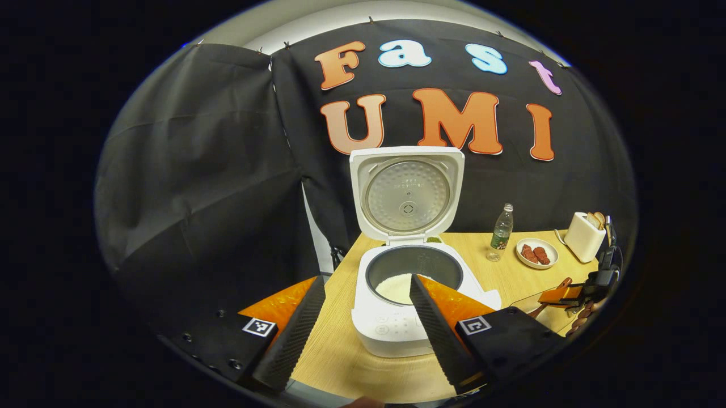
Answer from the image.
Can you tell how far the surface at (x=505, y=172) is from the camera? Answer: Roughly 56.7 cm.
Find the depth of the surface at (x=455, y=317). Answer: Roughly 7.5 cm.
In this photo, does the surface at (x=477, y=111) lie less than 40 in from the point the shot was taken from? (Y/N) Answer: Y.
